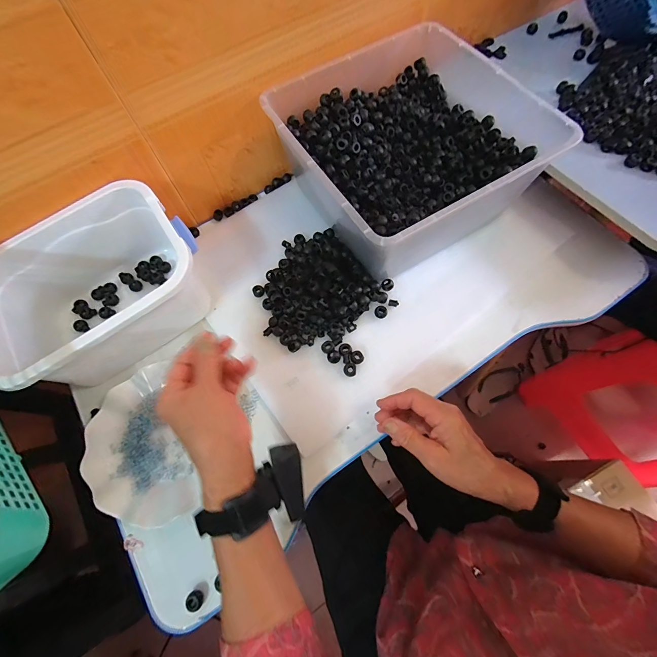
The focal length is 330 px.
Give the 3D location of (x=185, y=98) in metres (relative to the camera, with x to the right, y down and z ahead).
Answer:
(-0.175, -0.282, 0.406)

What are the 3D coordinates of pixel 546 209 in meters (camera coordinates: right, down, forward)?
(0.351, -0.192, 0.534)

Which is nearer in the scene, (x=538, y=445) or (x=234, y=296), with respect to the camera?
(x=234, y=296)

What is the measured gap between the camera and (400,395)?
37.5 centimetres

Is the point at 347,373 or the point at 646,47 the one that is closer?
the point at 347,373

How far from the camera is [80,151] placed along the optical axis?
39.1 cm

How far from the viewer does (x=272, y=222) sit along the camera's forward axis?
0.535 m

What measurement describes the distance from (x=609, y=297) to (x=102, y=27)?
67.9 centimetres

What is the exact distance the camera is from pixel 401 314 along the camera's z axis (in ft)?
1.538

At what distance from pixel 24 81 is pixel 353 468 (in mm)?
631

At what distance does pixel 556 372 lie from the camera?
1.049m

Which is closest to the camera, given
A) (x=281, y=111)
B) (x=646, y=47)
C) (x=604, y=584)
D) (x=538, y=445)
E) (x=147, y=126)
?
(x=604, y=584)

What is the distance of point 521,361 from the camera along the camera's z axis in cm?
108.1

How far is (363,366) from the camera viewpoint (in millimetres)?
439

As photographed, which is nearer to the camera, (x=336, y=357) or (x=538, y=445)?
(x=336, y=357)

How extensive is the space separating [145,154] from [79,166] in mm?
77

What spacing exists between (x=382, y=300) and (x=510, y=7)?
62.6cm

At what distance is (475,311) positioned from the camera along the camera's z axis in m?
0.485

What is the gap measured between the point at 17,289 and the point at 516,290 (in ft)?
2.264

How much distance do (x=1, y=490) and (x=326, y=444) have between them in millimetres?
301

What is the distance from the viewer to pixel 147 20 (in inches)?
13.07

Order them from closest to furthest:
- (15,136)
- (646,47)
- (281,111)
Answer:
(15,136)
(281,111)
(646,47)

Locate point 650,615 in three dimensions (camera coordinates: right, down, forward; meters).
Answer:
(0.233, 0.208, 0.241)
